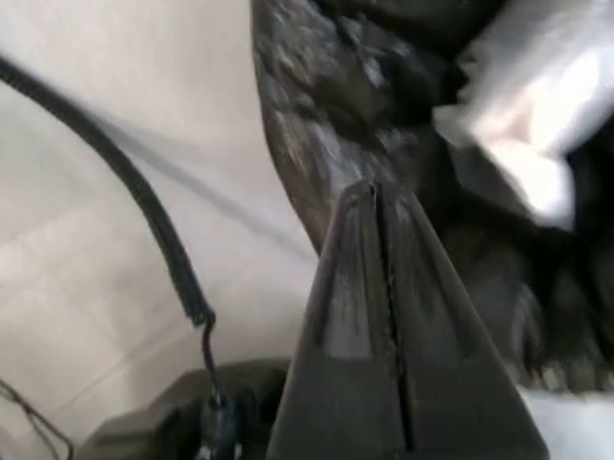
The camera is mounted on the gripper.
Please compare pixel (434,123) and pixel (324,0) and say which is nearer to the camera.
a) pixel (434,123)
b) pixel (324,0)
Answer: b
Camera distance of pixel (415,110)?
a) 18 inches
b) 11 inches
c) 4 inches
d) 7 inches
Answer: b
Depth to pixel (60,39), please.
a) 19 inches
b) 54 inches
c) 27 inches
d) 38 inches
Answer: c
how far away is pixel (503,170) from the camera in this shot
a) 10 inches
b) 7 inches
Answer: a
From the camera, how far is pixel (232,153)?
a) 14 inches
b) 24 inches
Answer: b
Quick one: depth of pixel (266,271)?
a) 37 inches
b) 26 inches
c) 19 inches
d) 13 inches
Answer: b
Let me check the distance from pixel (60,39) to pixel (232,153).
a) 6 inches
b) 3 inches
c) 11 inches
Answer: c
